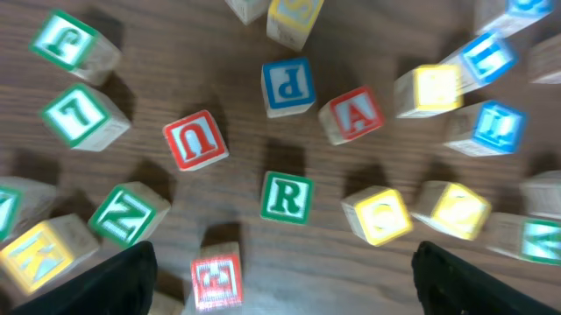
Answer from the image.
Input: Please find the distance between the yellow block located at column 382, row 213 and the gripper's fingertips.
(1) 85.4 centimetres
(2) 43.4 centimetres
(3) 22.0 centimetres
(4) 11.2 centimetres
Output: (4)
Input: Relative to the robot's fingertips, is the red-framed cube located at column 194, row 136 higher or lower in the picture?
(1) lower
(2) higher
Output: (2)
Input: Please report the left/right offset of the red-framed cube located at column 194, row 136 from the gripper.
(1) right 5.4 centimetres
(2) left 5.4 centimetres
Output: (2)
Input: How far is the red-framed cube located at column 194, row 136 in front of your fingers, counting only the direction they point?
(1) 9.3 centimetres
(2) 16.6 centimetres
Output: (1)
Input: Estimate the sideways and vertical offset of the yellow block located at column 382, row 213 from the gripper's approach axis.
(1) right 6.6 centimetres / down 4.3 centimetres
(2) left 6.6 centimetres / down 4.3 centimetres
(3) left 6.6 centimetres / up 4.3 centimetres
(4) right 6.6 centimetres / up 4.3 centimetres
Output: (1)
